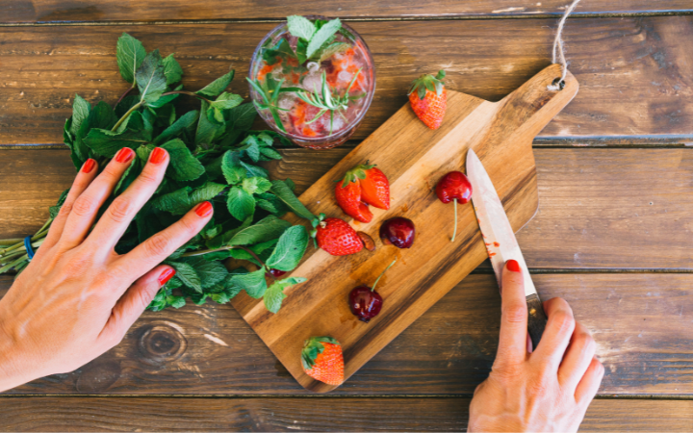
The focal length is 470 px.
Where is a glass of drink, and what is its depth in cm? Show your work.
Position in the image: (313, 81)
Edges: (295, 16), (330, 147)
Span in pixels = sqrt((330 - 295)^2 + (147 - 16)^2) = 136 px
Physical span: about 10.6 cm
Depth = focal length * physical span / span in pixels = 470 * 10.6 / 136 = 36.6 cm
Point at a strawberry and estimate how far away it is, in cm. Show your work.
Position in the image: (429, 99)
Edges: (427, 74), (431, 128)
Span in pixels = sqrt((431 - 427)^2 + (128 - 74)^2) = 54 px
Physical span: about 4.7 cm
Depth = focal length * physical span / span in pixels = 470 * 4.7 / 54 = 40.9 cm
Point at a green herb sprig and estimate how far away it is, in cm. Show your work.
Position in the image: (330, 99)
Edges: (306, 103), (365, 93)
Span in pixels = sqrt((365 - 306)^2 + (103 - 93)^2) = 60 px
Physical span: about 4.4 cm
Depth = focal length * physical span / span in pixels = 470 * 4.4 / 60 = 34.5 cm
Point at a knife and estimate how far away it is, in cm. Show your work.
Position in the image: (501, 240)
Edges: (467, 153), (538, 343)
Span in pixels = sqrt((538 - 467)^2 + (343 - 153)^2) = 203 px
Physical span: about 18.2 cm
Depth = focal length * physical span / span in pixels = 470 * 18.2 / 203 = 42.1 cm
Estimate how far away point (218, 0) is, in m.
0.437
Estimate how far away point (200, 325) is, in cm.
43.9
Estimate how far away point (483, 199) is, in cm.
41.6
